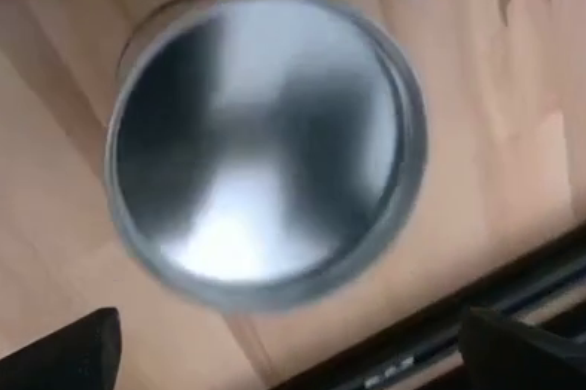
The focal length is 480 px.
Input: by how far is the black frame rail at (x=449, y=374) above or below the gripper axis in the wrist cam image
Tell me briefly.
Output: Estimate: 11.1 cm down.
Input: How far in front of the tool tip does the black frame rail at (x=449, y=374) sit along the tool axis, ignoring sideways offset? Tell me briefly.
Output: 13.5 cm along the approach axis.
Input: What's the lateral misalignment of the black frame rail at (x=449, y=374) relative to the jaws? Answer in a sentence.
Output: I'd say 10.2 cm to the right.
